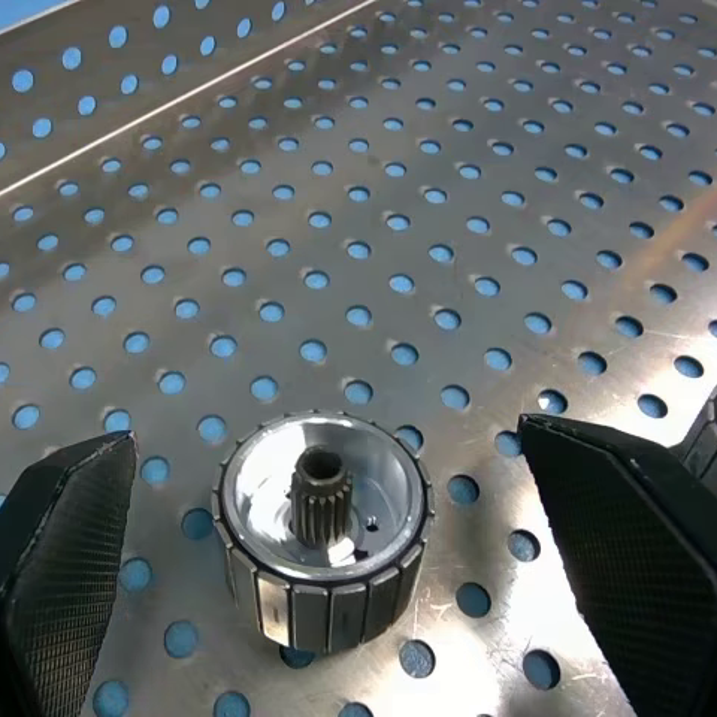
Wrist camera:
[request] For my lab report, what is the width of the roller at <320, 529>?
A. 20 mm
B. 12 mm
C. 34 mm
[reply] C
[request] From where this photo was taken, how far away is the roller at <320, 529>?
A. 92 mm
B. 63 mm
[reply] A
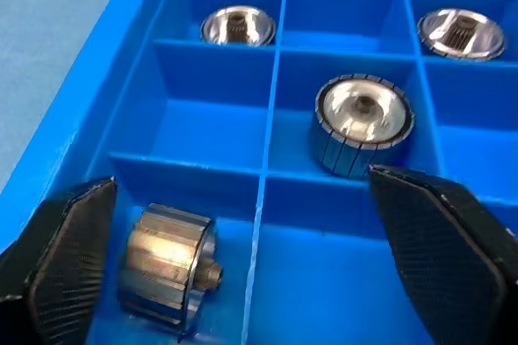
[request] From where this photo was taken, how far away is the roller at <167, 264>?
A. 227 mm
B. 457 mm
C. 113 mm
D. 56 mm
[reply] C
